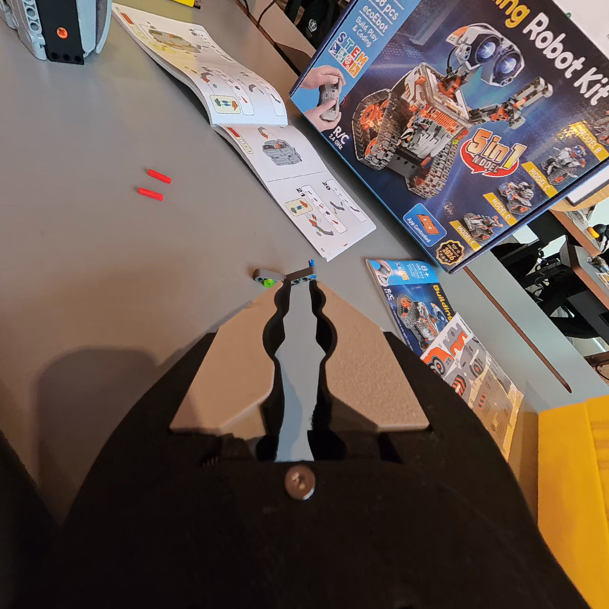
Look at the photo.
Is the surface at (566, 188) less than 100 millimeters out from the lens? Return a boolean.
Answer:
False
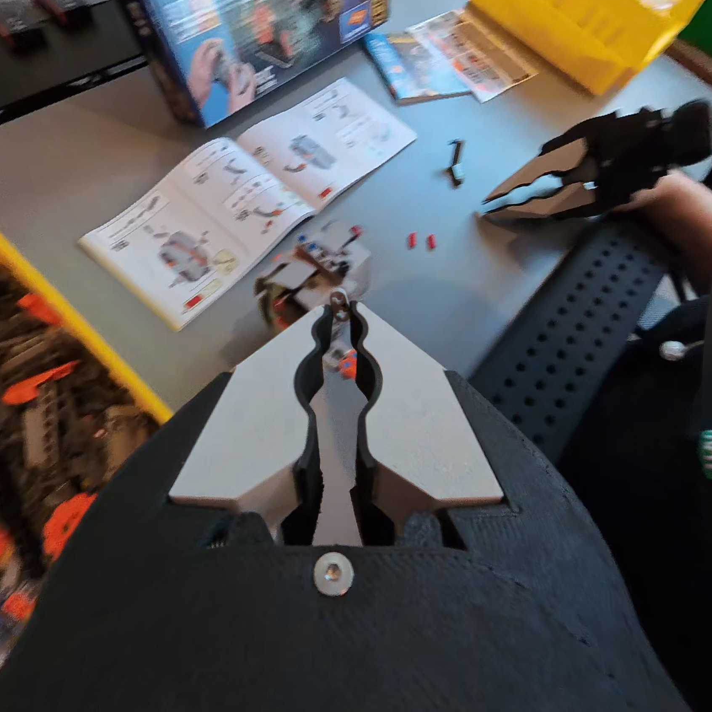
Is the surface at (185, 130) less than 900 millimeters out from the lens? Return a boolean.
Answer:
True
